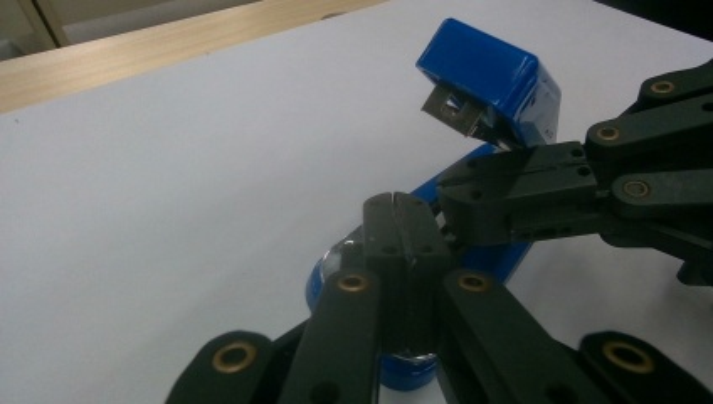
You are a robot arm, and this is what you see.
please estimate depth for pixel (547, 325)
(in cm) 14.3
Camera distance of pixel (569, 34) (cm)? 33.8
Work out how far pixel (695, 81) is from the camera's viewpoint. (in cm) 10.1
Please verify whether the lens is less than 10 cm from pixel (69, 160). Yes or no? No
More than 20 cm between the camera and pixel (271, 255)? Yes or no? No
